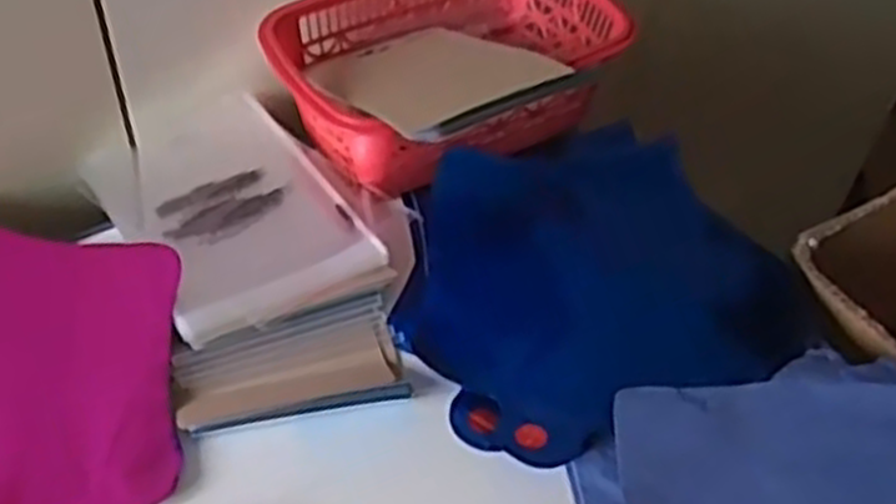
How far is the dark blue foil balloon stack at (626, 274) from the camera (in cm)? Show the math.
Endpoints: (448, 416), (790, 271)
Real size: about 22.0 cm
Size in pixels = sqrt((790 - 448)^2 + (416 - 271)^2) = 371 px
Focal length: about 970 px
Distance from the camera = focal length * real size / size in pixels = 970 * 22.0 / 371 = 57.5 cm
